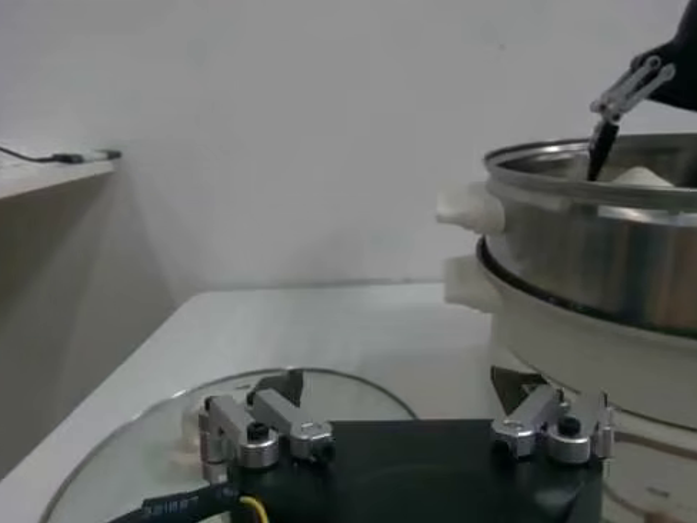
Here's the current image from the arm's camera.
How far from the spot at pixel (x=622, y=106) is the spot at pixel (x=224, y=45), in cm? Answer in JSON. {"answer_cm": 49.5}
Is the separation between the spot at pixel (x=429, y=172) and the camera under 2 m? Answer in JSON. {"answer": true}
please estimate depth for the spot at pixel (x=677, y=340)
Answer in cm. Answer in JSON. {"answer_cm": 22.1}
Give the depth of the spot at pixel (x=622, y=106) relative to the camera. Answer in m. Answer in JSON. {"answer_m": 0.363}
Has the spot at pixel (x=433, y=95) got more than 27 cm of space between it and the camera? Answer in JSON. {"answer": true}
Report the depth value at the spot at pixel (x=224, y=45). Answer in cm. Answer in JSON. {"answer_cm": 63.2}
